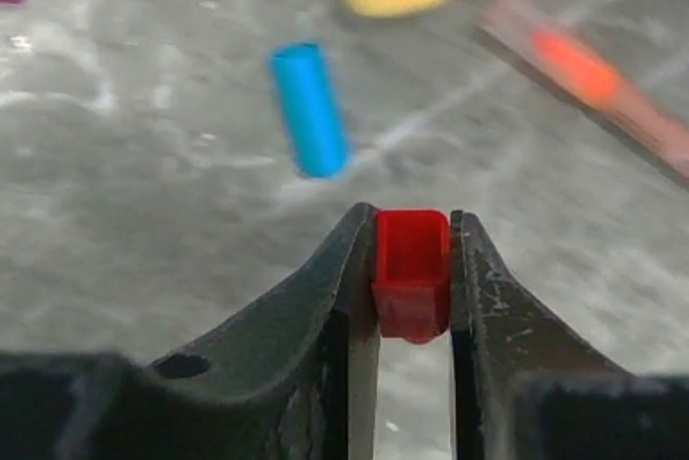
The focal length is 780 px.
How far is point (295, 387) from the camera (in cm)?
6.8
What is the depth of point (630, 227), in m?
0.231
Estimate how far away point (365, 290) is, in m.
0.112
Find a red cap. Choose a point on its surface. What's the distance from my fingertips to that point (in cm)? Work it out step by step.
Where the fingertips would meet: pixel (420, 223), depth ≈ 14.9 cm
Red cap: pixel (408, 288), depth ≈ 12.4 cm
Ahead = object depth − fingertip depth = 12.4 − 14.9 = -2.5 cm
Right of the fingertips ≈ -0.1 cm
Down from the fingertips ≈ 0.7 cm
Distance = √(ahead² + right² + down²) = √((-2.5)² + (-0.1)² + 0.7²) = 2.6 cm
